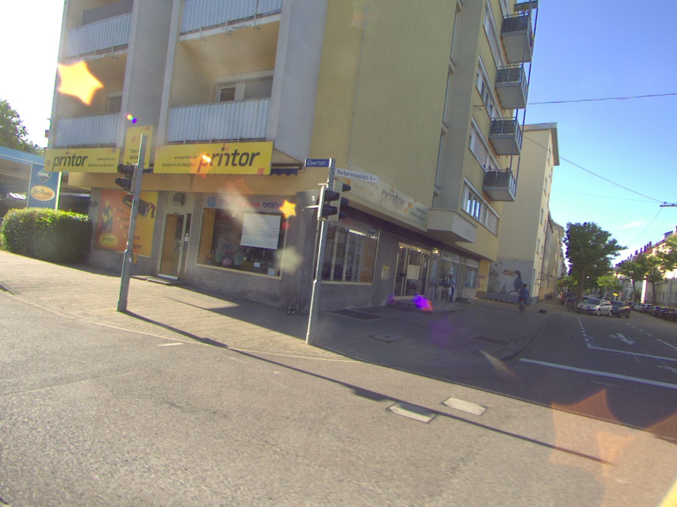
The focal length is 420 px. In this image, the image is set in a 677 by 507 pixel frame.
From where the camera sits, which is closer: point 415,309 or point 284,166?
point 284,166

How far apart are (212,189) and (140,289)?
353 centimetres

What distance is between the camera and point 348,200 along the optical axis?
1082cm

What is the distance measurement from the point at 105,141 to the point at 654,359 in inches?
716

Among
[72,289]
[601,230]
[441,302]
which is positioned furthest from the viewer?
[601,230]

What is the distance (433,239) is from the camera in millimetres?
20825

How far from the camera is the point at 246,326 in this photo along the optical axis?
28.6 feet

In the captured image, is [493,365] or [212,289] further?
[212,289]

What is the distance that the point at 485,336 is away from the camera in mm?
12794

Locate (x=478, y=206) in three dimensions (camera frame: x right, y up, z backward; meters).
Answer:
(8.55, 2.76, -25.56)

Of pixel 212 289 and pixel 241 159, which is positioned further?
pixel 212 289

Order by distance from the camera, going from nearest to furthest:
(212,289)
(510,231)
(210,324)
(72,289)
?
(210,324)
(72,289)
(212,289)
(510,231)

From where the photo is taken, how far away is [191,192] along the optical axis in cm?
1312

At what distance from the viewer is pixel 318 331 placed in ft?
30.8

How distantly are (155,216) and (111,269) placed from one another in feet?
9.62

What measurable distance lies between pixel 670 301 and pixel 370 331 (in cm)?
8200

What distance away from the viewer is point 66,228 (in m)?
15.2

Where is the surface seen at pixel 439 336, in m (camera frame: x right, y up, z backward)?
(2.73, -2.18, -11.25)

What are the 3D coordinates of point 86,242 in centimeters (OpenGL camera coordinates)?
(-950, 38, -1574)

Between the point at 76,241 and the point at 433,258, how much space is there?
52.2ft

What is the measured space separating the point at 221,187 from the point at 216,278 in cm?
265

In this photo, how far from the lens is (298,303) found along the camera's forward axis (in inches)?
442

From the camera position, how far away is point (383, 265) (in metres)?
16.2
